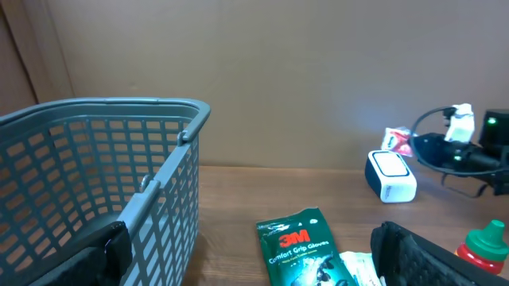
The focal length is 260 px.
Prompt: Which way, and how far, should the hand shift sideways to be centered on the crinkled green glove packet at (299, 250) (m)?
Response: 0.079 metres to the right.

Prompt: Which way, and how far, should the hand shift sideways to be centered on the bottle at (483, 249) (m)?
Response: 0.283 metres to the right.

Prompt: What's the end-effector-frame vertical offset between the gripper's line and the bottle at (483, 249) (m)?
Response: 0.186 metres down.

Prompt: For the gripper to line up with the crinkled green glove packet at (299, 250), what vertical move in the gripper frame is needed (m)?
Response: 0.301 metres down.

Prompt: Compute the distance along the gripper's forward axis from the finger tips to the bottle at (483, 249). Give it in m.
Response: Approx. 0.157 metres.

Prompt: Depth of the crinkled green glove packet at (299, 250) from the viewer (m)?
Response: Approx. 0.459 metres.

